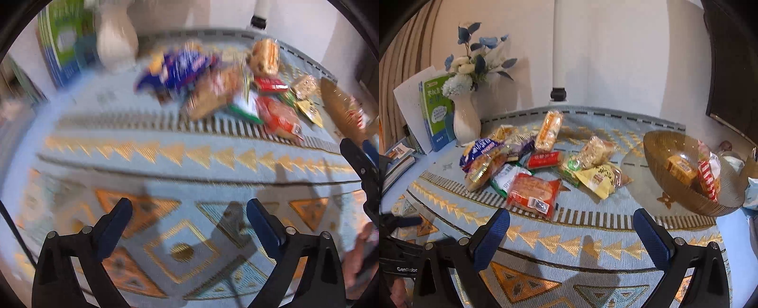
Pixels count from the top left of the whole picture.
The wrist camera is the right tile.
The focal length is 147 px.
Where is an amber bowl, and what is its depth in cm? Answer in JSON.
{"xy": [658, 163], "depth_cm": 18.2}
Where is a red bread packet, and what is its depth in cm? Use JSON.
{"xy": [533, 193], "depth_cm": 19.3}
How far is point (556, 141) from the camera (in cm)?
33.8
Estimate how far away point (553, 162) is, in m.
0.243
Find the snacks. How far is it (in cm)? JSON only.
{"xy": [541, 164], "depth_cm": 24.5}
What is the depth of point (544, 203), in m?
0.189
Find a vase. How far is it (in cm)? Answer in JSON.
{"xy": [465, 123], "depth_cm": 32.7}
